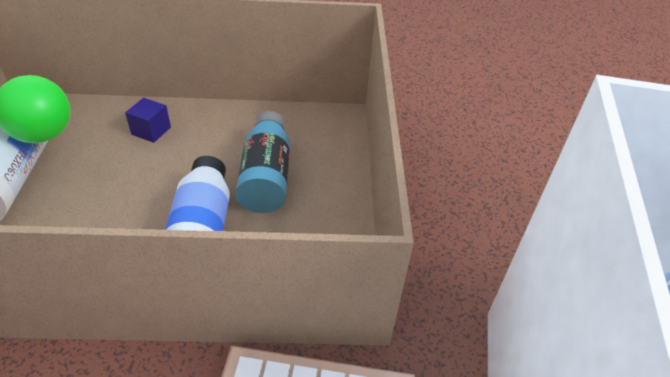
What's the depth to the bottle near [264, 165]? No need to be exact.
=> 47 centimetres
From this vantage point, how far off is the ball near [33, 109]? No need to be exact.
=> 43 centimetres
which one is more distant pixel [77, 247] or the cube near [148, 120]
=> the cube near [148, 120]
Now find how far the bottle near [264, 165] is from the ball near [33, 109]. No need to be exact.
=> 19 centimetres
